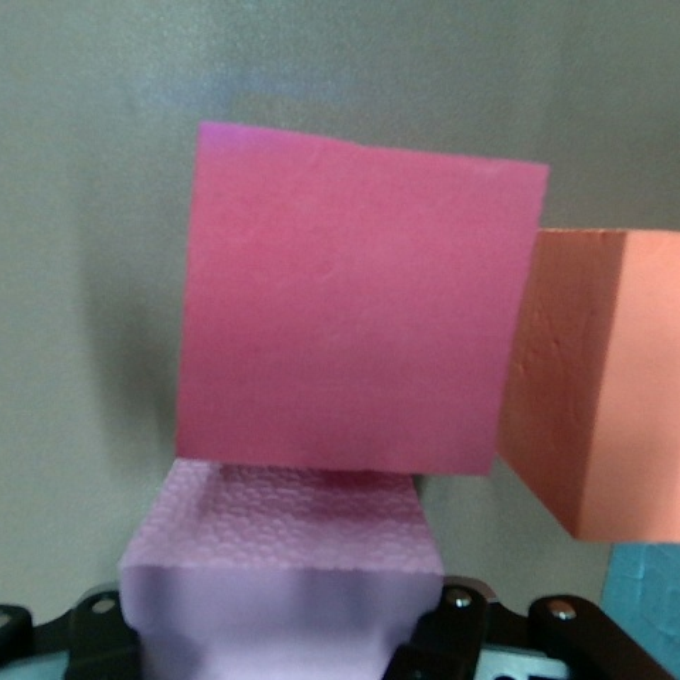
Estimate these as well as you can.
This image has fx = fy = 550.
Slicing the image top to bottom at a point between the orange block located at 641,421 and the pale pink block located at 357,276, would the pale pink block located at 357,276 be in the left or right half?
left
Which word wrongly describes where the orange block located at 641,421 is relative to the pale pink block located at 357,276, right or left?
left
Which side of the photo, top or bottom, should a crop start from so that the orange block located at 641,421 disappears before the pale pink block located at 357,276?
bottom
